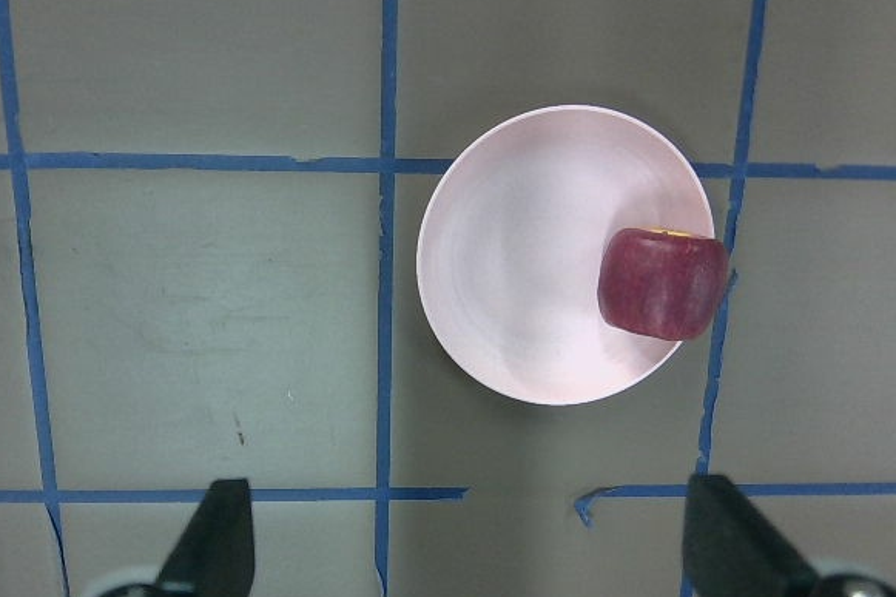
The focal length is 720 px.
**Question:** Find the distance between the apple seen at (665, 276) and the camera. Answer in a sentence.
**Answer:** The estimated depth of the apple seen at (665, 276) from the camera is 42.8 cm.

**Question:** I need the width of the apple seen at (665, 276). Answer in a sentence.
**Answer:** The true width of the apple seen at (665, 276) is 7.4 cm.

